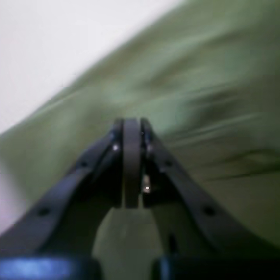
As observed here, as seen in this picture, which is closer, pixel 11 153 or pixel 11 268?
pixel 11 268

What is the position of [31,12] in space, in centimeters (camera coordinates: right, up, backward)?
(-11.4, 13.4, -21.6)

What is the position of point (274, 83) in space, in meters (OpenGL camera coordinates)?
(0.119, 0.051, -0.193)

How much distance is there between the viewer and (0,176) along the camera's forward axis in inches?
8.17

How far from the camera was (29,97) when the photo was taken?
8.27 inches

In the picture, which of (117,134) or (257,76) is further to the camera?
(257,76)

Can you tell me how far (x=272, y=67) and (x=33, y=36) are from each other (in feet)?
0.765

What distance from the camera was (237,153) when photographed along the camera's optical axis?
0.636ft

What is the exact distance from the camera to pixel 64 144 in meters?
0.204

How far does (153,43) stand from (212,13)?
0.199 feet

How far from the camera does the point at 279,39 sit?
194 millimetres

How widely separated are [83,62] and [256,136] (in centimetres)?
17.6

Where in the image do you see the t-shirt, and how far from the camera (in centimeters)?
(246, 97), 19.5 centimeters

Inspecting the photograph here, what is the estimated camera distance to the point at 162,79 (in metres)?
0.202

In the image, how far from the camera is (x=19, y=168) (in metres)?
0.206

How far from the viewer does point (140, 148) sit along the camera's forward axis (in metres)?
0.100

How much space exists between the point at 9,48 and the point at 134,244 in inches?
9.15

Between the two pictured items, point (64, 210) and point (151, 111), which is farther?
point (151, 111)
